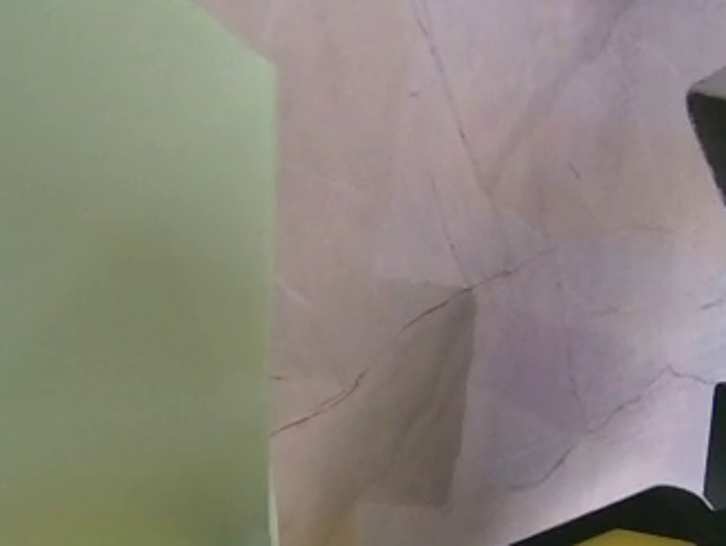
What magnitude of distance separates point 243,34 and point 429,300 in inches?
2.11

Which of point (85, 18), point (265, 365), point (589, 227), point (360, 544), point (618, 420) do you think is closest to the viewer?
point (85, 18)

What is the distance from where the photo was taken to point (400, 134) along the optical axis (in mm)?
117

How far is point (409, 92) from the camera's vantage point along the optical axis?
0.381 feet

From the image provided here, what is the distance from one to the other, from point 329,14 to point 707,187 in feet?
0.42

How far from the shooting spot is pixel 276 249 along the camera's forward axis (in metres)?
0.10

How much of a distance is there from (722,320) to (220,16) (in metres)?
0.18

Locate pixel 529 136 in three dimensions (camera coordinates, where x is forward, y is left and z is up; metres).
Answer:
(0.141, -0.026, 0.021)

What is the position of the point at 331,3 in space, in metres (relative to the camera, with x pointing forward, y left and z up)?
(0.102, 0.004, 0.031)

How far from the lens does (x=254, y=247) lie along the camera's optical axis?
102 millimetres

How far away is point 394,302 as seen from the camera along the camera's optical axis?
125 millimetres

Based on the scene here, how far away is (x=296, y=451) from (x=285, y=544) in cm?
1.4

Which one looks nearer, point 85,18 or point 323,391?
point 85,18

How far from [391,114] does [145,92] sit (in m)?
0.04

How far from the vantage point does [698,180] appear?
195 mm

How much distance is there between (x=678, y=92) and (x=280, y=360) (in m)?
0.11

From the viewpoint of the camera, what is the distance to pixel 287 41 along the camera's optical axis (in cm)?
9.8

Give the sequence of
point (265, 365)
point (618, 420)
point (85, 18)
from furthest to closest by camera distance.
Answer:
point (618, 420)
point (265, 365)
point (85, 18)

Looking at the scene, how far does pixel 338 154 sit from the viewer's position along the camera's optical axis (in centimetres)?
10.9

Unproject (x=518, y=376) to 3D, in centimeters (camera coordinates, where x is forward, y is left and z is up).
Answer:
(15.8, -2.7, -1.8)

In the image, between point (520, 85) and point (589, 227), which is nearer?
point (520, 85)

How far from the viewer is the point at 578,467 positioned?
0.19 metres

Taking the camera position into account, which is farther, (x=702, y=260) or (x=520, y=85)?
(x=702, y=260)
